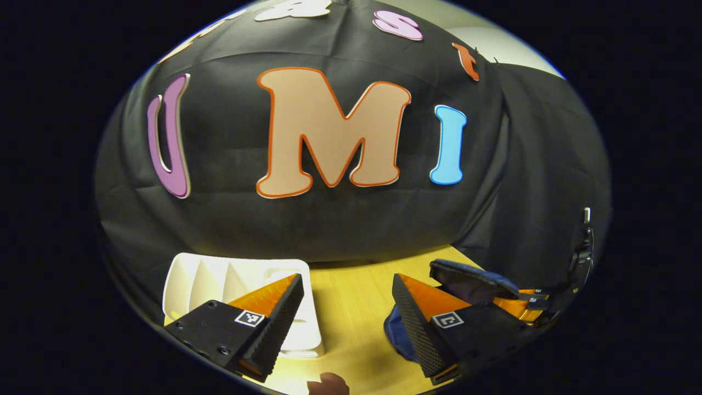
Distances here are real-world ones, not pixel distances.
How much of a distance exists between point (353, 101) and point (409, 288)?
413 millimetres

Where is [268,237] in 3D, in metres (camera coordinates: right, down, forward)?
(-0.232, 0.118, 0.443)

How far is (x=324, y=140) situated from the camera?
14.35 inches

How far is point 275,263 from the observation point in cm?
36.5

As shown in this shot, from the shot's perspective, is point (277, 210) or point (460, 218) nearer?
point (277, 210)

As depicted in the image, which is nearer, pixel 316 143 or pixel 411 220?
pixel 316 143

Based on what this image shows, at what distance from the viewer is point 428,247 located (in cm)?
67.8

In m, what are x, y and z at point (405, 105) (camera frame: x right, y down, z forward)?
(0.142, -0.283, 0.384)

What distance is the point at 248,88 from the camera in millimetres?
261

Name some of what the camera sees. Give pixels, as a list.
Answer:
- schoolbag (397, 334)
- bookshelf (219, 280)
- table (351, 329)

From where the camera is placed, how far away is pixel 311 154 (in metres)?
0.37

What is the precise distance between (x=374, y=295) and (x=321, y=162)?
0.50 metres

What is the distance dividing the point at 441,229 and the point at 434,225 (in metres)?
0.06

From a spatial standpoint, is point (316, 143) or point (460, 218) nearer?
point (316, 143)

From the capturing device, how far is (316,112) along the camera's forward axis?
1.087 ft

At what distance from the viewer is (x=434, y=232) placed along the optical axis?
64.1 centimetres

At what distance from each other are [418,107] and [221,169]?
53.8 centimetres

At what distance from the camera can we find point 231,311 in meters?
0.06
